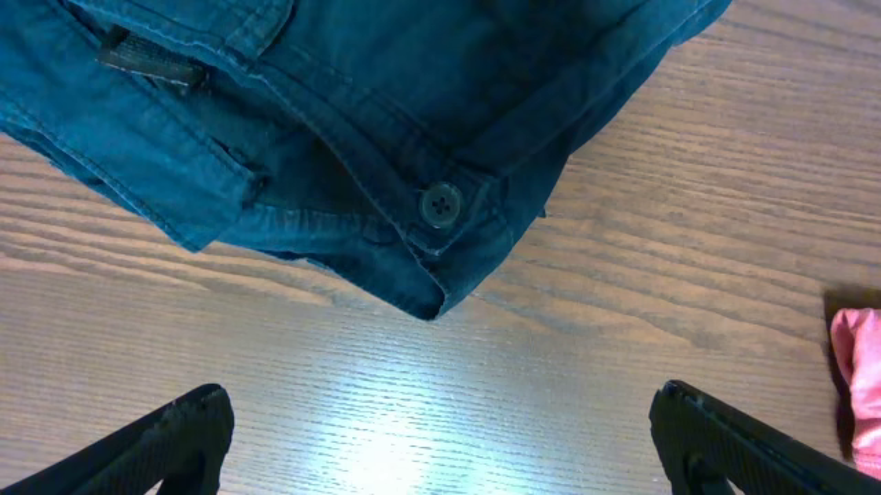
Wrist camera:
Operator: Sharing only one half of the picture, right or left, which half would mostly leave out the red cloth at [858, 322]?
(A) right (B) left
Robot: (B)
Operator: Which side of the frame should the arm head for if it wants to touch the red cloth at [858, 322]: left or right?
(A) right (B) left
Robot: (A)
